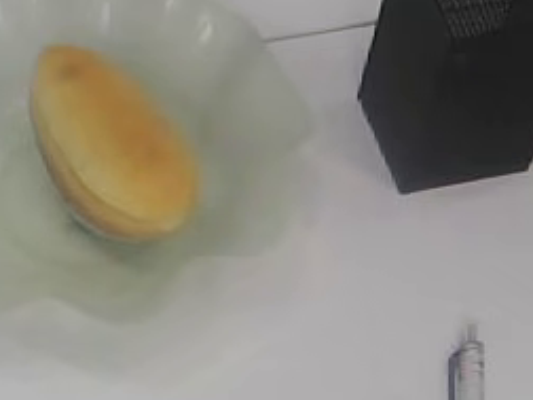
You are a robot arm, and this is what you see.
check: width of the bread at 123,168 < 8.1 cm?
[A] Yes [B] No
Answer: A
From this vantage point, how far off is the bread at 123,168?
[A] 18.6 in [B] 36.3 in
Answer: A
